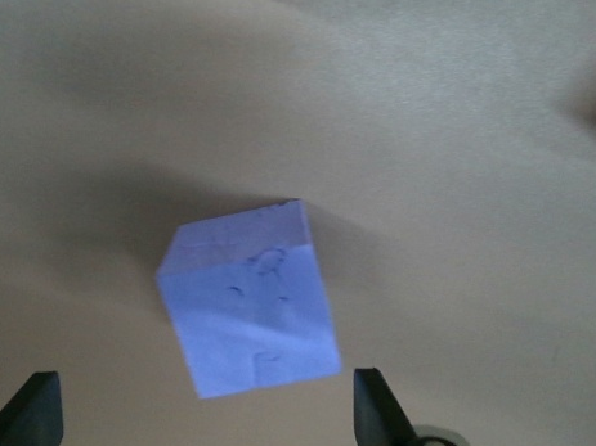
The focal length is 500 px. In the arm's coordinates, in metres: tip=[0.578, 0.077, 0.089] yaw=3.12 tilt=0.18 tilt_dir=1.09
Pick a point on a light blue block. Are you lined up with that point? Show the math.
Light blue block: pixel (240, 279)
Where the gripper would land: (220, 321)
Gap right in the image: about 0.009 m
Gap up in the image: about 0.018 m
Image right, in the arm's axes = (cos(yaw), sin(yaw)) = (cos(3.12), sin(3.12)) = (-1.000, 0.022)
Image up, in the arm's axes = (-sin(yaw), cos(yaw)) = (-0.022, -1.000)
Move = gap right * image right + gap up * image up = 0.009 * (-1.000, 0.022) + 0.018 * (-0.022, -1.000) = (-0.009, -0.018) m
New position = tip + move = (0.578, 0.077) + (-0.009, -0.018) = (0.569, 0.059) m
Distance to move = sqrt((-0.009)^2 + (-0.018)^2) = 0.02012 m
Lined up (within 0.02 m)? 0.02012 >= 0.02, so no
